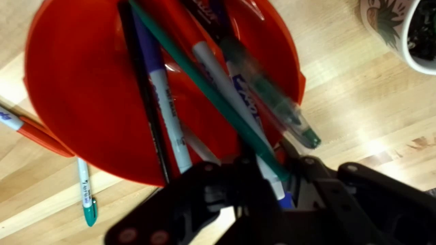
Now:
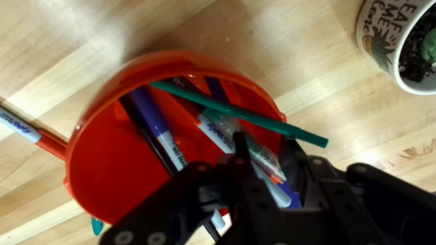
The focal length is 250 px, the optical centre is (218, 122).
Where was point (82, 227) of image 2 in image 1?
[76, 218]
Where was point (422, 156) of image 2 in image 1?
[432, 146]
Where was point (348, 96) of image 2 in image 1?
[352, 80]
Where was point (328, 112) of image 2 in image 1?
[329, 98]
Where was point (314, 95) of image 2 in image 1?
[314, 78]
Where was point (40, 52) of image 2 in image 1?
[13, 32]
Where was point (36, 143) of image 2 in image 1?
[18, 130]
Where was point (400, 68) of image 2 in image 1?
[410, 44]
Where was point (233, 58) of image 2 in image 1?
hidden
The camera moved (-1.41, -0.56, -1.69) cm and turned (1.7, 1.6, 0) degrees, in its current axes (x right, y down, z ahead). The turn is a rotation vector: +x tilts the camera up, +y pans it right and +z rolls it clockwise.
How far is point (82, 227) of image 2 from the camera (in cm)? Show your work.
Match in image 1: (76, 218)
Lens distortion: small
Without the rotation = (76, 218) rotated by (-1.7, -1.6, 0) degrees = (65, 228)
Parallax in x = 65 - 82 = -17 px
Pixels from centre = 65 - 218 = -153 px
Depth = (focal length * move right - pixels from centre * move ahead) / parallax = (250 * (-1.41) - (-153) * (-1.69)) / (-17) = (-352.5 - 258.57) / (-17) = -611.07 / (-17) = 35.9 cm
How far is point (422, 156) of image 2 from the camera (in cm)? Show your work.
Match in image 1: (432, 146)
Lens distortion: small
Without the rotation = (432, 146) rotated by (-1.7, -1.6, 0) degrees = (421, 153)
Parallax in y = 153 - 156 = -3 px, too small to triangulate
Estimated depth ≈ 31.4 cm
